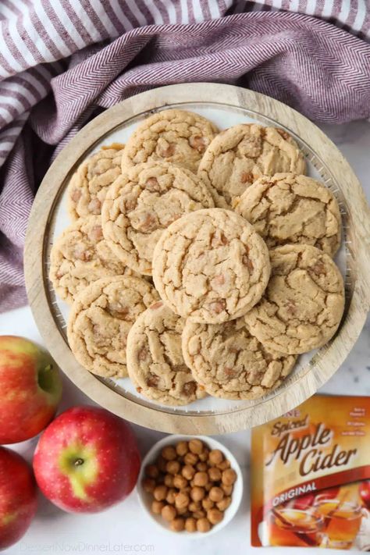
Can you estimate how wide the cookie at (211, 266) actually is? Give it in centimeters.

~7.2 cm

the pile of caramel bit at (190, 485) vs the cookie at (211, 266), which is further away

The pile of caramel bit

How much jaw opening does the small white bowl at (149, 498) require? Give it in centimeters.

~7.7 cm

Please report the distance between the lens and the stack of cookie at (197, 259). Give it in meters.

~0.527 m

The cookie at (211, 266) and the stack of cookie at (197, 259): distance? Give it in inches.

~0.4 in

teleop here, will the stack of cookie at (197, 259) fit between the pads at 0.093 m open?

No

